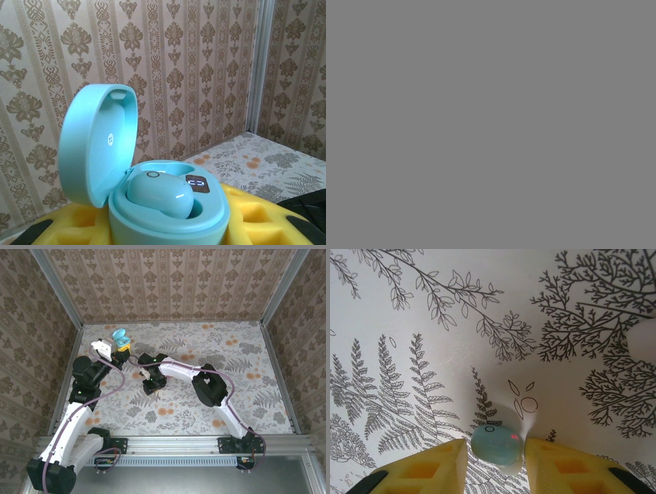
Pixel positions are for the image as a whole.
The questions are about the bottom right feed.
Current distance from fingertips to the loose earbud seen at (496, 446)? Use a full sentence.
The distance separating the loose earbud seen at (496, 446) from the fingertips is 1.1 cm.
